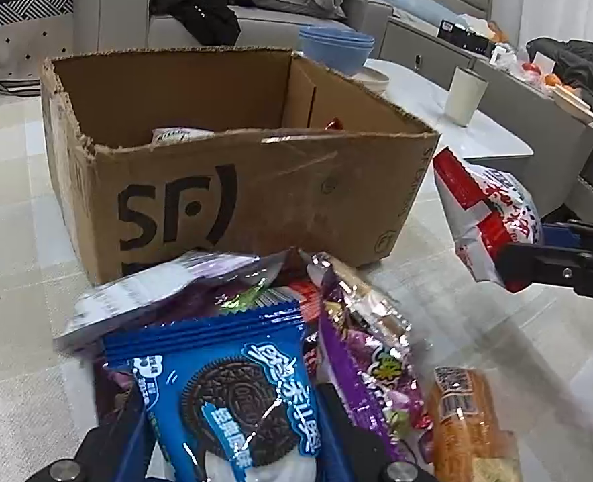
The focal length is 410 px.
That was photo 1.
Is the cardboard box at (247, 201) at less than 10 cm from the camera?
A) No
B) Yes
A)
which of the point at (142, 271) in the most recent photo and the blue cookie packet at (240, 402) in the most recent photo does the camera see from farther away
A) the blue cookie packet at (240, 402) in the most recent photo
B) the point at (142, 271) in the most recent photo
B)
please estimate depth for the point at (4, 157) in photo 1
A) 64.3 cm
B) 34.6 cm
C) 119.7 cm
B)
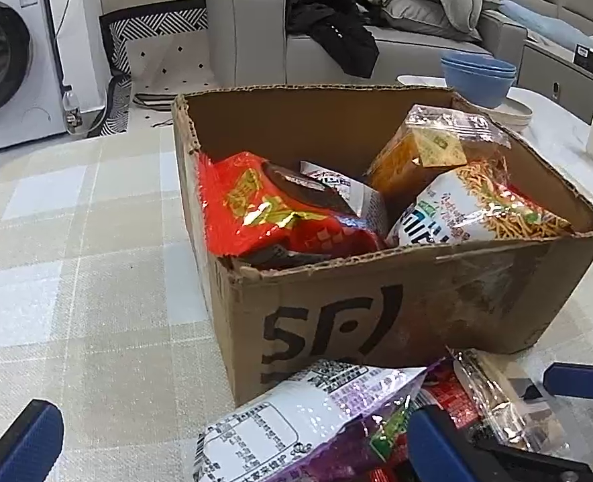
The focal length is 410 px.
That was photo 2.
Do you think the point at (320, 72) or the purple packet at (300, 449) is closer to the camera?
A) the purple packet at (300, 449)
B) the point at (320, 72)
A)
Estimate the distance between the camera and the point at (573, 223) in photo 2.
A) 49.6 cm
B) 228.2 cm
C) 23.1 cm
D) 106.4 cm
C)
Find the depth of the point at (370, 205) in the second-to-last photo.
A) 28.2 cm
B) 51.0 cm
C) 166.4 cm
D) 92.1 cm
A)
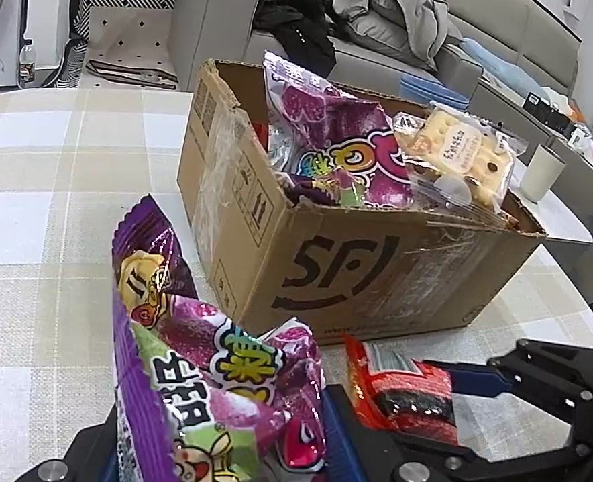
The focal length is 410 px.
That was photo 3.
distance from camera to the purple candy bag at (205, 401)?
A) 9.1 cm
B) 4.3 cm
A)
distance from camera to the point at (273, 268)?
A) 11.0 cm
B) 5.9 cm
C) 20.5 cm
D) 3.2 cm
C)
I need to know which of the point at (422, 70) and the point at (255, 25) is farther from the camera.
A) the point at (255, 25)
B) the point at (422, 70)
B)
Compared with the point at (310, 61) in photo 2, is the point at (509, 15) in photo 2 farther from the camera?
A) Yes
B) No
A)
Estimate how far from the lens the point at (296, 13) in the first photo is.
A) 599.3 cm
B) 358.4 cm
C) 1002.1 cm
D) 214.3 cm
D)
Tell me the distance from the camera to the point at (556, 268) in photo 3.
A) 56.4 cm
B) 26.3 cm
A)
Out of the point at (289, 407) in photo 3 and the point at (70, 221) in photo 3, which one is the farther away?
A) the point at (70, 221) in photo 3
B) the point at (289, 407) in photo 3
A)
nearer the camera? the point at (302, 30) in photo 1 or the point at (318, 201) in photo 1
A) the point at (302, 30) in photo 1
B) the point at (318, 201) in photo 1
B)
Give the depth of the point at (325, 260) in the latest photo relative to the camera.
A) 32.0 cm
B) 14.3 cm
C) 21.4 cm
C)
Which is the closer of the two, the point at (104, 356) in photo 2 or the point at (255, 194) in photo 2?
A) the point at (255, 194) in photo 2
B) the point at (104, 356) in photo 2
A)
